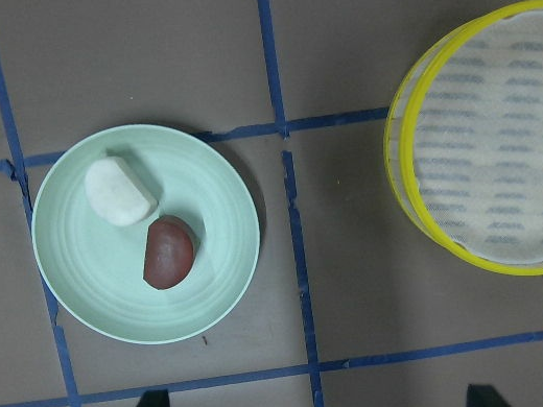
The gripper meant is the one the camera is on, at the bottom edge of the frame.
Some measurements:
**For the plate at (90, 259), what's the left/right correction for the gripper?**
189 mm left.

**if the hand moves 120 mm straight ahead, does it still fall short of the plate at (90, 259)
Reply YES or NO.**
YES.

